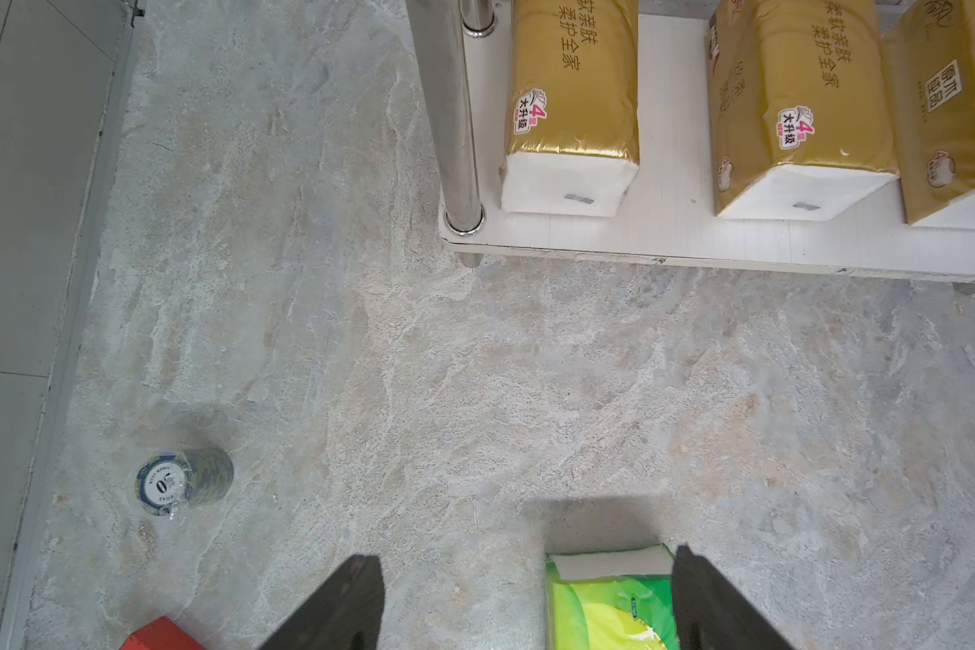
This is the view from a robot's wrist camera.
Prompt: The gold wrapper near (797, 79): how do the jaws need to move on all three axes to get there? Measure in millimetres. Leave out the unit. Positive means right and down and forward.
Response: (162, -95, 233)

Prompt: Should the TCP slide left or right to align with the green tissue pack near (613, 640)?
Response: right

Prompt: Up or down, going by the wrist camera, to point the end effector at the green tissue pack near (613, 640)?
Response: down

Prompt: Determine the displacement, expressed in the gripper frame, that brings the fingertips to the stowed gold pack near (574, 149). Measure in millimetres. Leave out the unit. Count right and down and forward as positive.
Response: (25, -61, 199)

Prompt: Guess how far the green tissue pack near (613, 640) is from the lens. Measure in millimetres. Leave out the unit.
Response: 265

